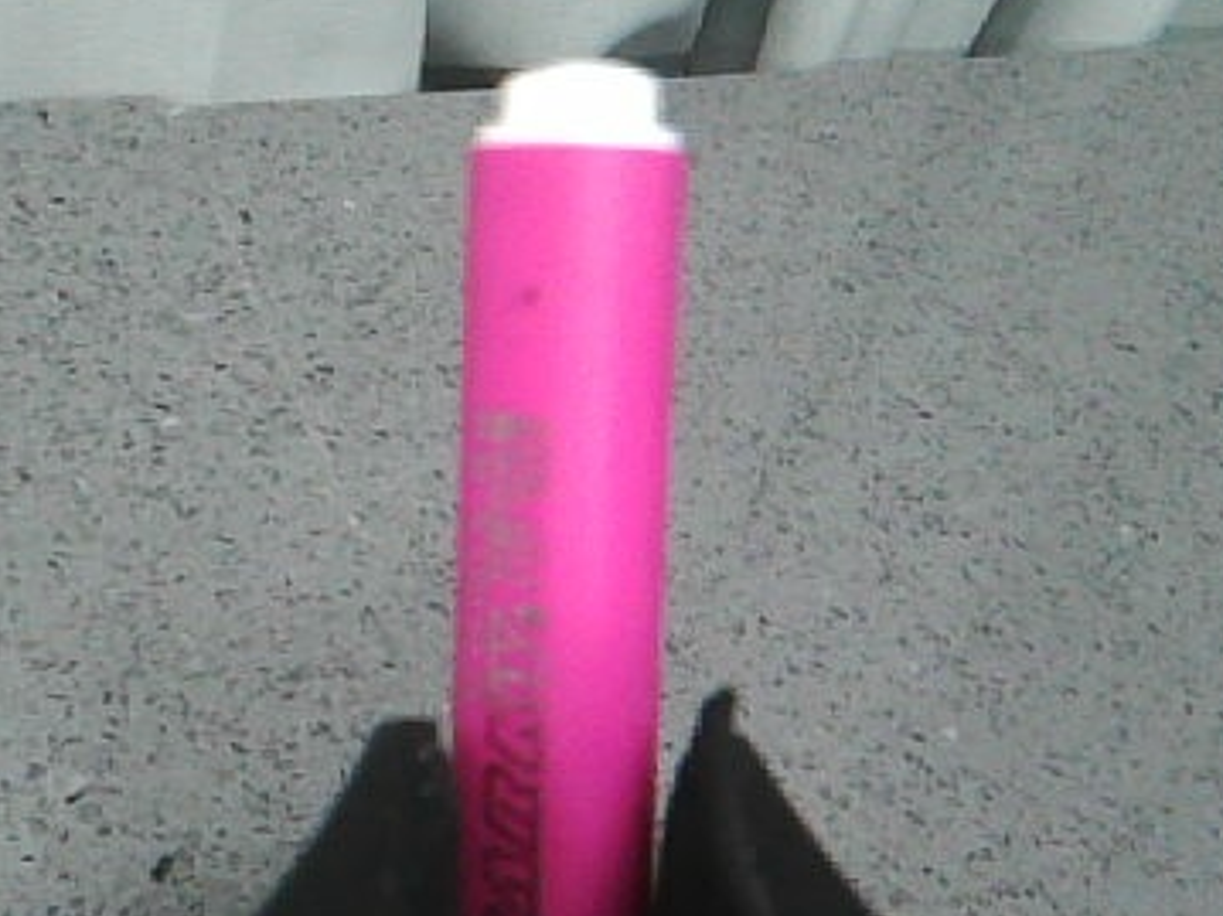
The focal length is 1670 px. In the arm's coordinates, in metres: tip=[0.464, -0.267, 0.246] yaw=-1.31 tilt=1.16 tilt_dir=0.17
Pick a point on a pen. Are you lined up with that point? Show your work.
Pen: pixel (567, 614)
Where the gripper would land, going straight down: (561, 852)
Gap right in the image ≈ -0.006 m
Gap up in the image ≈ 0.002 m
Image right, in the arm's axes = (cos(yaw), sin(yaw)) = (cos(-1.31), sin(-1.31)) = (0.258, -0.966)
Image up, in the arm's axes = (-sin(yaw), cos(yaw)) = (0.966, 0.258)
Move = gap right × image right + gap up × image up = -0.006 × (0.258, -0.966) + 0.002 × (0.966, 0.258) = (0.000, 0.006) m
Target = tip + move = (0.464, -0.267) + (0.000, 0.006) = (0.464, -0.261) m
Distance to move = √(0.000² + 0.006²) = 0.006 m
Lined up (within 0.02 m)? 0.006 < 0.02, so yes
